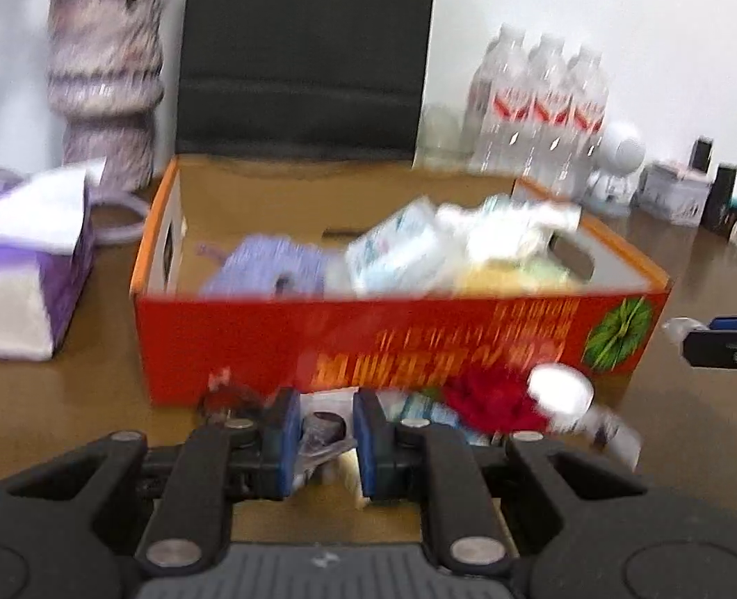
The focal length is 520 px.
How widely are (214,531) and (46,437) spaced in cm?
21.7

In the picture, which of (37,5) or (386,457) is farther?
(37,5)

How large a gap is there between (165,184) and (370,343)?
0.199 meters

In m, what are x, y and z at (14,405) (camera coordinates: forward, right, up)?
(0.235, -0.194, -0.062)

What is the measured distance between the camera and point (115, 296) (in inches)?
13.69

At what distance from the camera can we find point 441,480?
3.25 inches

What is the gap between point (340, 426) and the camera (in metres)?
0.143

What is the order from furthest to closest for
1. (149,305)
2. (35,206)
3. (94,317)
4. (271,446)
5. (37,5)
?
1. (37,5)
2. (94,317)
3. (35,206)
4. (149,305)
5. (271,446)

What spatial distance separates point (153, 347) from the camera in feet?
0.769

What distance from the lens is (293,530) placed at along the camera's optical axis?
208 mm

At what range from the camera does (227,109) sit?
49.2 centimetres

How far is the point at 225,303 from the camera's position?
0.756 feet

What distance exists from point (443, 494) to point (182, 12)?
0.615m

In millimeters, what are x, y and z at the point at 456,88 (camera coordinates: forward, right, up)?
(644, 121, 279)

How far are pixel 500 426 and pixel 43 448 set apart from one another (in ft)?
0.754

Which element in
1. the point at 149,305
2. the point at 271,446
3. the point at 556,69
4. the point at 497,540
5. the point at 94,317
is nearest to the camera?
the point at 497,540

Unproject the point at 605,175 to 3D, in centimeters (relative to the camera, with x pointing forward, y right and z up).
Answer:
(69.8, 35.5, 17.8)

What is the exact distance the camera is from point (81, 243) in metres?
0.322

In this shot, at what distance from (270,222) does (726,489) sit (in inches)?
16.37

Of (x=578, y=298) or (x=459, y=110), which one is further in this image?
(x=459, y=110)

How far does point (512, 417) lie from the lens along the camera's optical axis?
253mm

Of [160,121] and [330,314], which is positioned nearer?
[330,314]
